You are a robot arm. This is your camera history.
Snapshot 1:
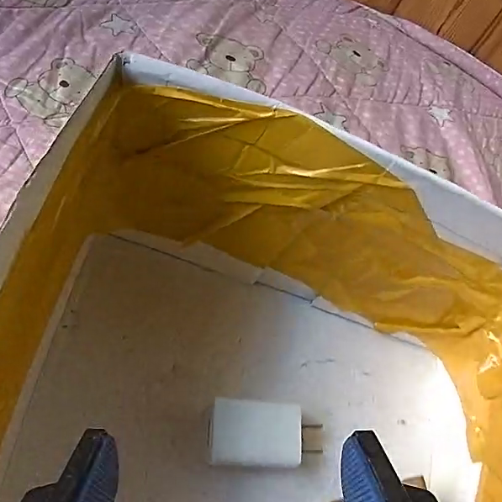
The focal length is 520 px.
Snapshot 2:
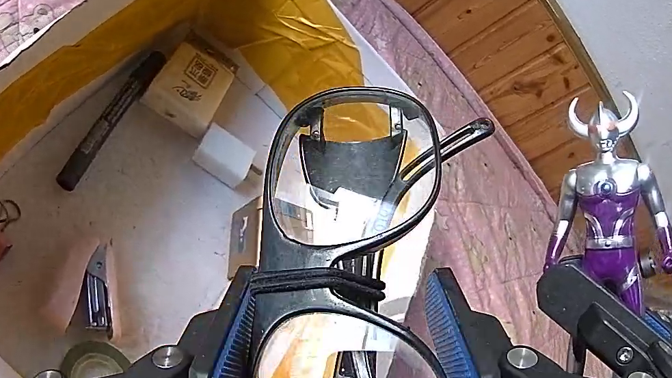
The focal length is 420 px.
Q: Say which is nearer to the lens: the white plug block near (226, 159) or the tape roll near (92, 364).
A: tape roll
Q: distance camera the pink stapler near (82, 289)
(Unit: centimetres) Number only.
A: 19.6
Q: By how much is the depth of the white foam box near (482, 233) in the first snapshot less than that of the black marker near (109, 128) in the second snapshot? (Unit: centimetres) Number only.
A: 4.8
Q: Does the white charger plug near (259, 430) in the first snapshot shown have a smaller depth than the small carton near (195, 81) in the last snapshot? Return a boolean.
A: true
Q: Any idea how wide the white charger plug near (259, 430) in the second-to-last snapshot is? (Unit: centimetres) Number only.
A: 3.1
